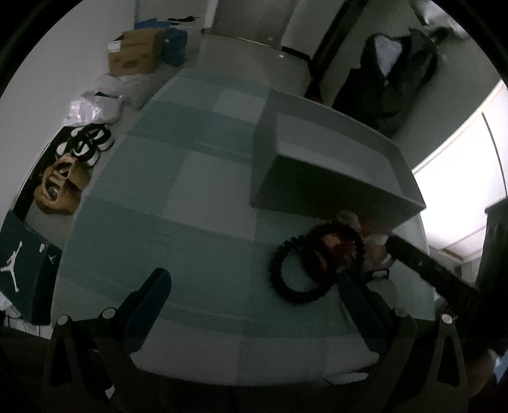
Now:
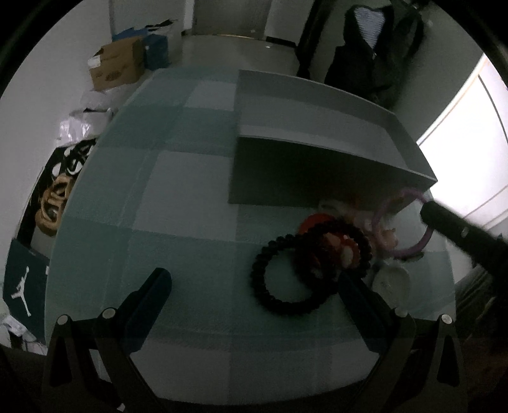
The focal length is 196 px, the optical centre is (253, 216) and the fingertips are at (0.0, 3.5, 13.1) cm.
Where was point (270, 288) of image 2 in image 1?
[286, 280]
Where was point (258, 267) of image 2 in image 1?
[275, 262]
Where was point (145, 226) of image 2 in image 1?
[174, 217]
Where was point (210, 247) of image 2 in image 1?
[232, 242]
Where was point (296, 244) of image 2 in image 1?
[306, 246]
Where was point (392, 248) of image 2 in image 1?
[381, 260]
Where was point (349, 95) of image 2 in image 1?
[362, 125]
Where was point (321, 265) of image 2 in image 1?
[326, 266]
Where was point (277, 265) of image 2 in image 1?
[289, 262]
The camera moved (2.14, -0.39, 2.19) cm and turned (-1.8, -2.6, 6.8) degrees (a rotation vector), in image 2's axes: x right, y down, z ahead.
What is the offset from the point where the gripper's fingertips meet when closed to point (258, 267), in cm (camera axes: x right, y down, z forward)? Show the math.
Match in image 1: (275, 262)
Lens distortion: small
Corrected for the turn = (275, 262) rotated by (1.8, 2.6, -6.8) degrees = (289, 252)
Parallax in x = 289 − 258 = 31 px
Pixels from centre = 289 − 253 = 36 px
Depth = (focal length × move right − pixels from centre × move ahead) ÷ parallax = (196 × 2.14 − 36 × 2.19) ÷ 31 = (419.44 − 78.84) ÷ 31 = 340.6 ÷ 31 = 11.0 cm
Right of the camera = (x − centre x) × depth ÷ focal length = (258 − 253) × 11.0 ÷ 196 = 0.3 cm
Down from the camera = (y − centre y) × depth ÷ focal length = (267 − 216) × 11.0 ÷ 196 = 2.9 cm
From the fingertips = (right, down, depth) − fingertips = (0.3, 2.9, 11.0) − (0.0, 3.5, 13.1) = (0.3, -0.6, -2.1) cm
Would the fingertips close on that exact spot? maybe
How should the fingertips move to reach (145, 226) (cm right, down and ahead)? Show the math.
Match in image 1: (174, 217)
Lens distortion: too large to triangulate
Estimated depth ≈ 12.0 cm
Right of the camera ≈ -7.4 cm
Down from the camera ≈ 0.7 cm
From the fingertips = (right, down, depth) − fingertips = (-7.4, 0.7, 12.0) − (0.0, 3.5, 13.1) = (-7.4, -2.8, -1.1) cm
Would the fingertips close on that exact spot? no
